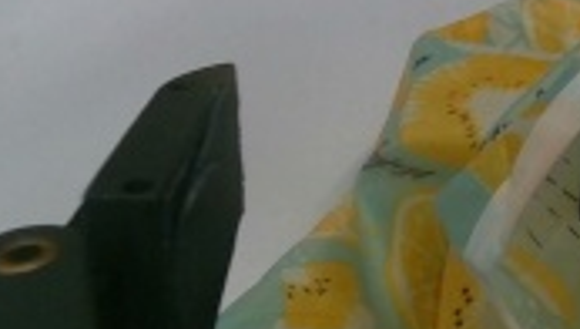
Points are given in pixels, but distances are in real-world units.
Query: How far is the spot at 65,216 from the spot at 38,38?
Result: I'd say 6.5 centimetres.
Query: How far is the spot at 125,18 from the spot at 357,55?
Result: I'd say 8.9 centimetres.
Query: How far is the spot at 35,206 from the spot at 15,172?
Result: I'd say 1.3 centimetres.
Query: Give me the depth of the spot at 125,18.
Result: 26.6 centimetres or so.
